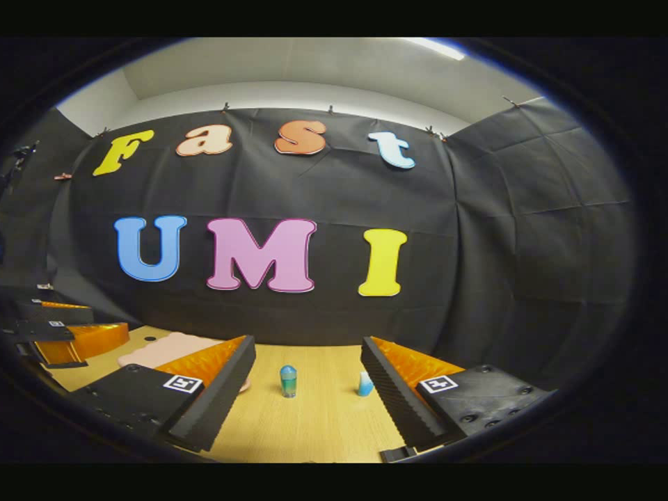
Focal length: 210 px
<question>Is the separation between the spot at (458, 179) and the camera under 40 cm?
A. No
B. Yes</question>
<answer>A</answer>
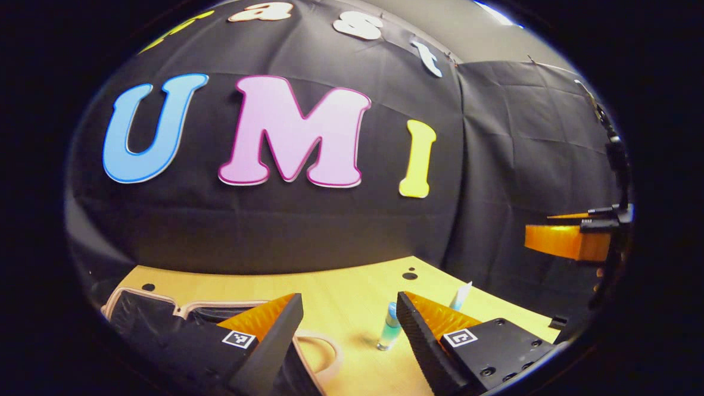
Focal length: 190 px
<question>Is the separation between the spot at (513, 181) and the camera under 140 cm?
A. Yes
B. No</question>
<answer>A</answer>
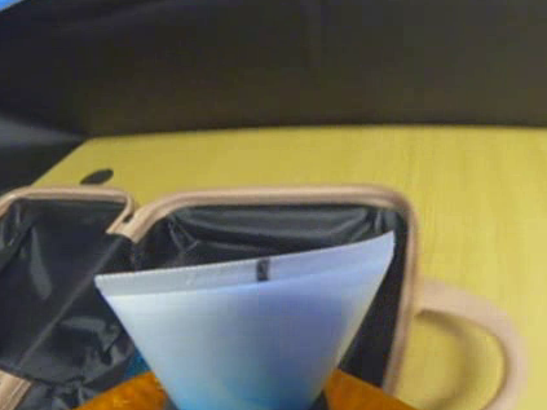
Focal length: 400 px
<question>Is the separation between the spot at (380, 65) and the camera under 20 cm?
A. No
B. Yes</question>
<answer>A</answer>
